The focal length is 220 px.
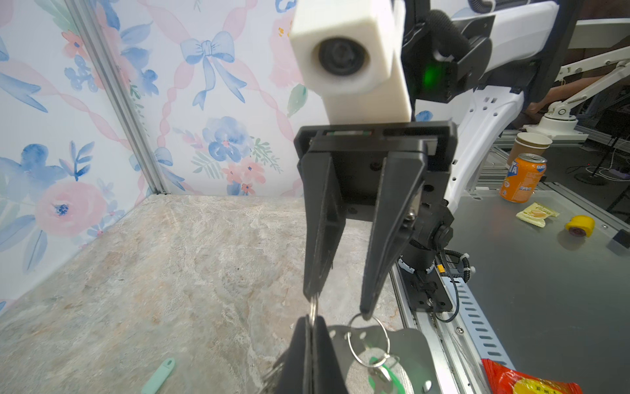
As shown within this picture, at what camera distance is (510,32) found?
0.26 metres

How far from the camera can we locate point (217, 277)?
43.6 cm

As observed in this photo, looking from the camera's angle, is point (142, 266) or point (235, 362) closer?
point (235, 362)

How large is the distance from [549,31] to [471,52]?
22.0 cm

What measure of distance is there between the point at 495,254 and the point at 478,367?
241mm

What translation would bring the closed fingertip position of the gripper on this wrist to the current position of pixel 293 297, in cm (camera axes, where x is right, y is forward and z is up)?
(-3.0, 30.1, -11.3)

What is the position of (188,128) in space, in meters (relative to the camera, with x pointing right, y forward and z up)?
(-0.359, 0.650, 0.197)

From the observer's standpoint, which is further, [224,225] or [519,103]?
[224,225]

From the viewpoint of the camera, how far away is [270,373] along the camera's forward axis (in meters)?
0.30

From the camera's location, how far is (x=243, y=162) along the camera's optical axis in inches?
27.19

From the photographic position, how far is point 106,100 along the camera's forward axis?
587 millimetres

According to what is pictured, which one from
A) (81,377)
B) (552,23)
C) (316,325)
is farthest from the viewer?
(81,377)

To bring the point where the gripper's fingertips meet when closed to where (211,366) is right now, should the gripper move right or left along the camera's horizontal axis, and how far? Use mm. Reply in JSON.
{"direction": "left", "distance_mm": 142}

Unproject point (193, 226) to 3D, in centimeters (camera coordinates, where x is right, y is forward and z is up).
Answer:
(-29.8, 56.3, -6.2)

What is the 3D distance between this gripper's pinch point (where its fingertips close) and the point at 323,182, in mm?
68

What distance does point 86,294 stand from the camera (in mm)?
418

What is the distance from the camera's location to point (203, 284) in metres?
0.42

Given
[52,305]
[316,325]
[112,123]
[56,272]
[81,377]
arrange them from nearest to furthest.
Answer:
[316,325] → [81,377] → [52,305] → [56,272] → [112,123]

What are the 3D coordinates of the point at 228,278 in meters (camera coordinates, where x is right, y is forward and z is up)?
(-0.160, 0.432, -0.143)

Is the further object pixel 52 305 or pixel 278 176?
pixel 278 176

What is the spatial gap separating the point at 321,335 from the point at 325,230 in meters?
0.06

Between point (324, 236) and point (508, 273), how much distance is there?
0.48 meters

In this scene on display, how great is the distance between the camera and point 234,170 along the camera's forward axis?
0.71 meters

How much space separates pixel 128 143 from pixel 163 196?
0.552 feet

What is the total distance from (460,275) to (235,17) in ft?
2.30

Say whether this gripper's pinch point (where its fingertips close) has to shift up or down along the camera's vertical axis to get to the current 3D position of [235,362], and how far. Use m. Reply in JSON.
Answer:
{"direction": "down", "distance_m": 0.168}

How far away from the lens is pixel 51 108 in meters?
0.48
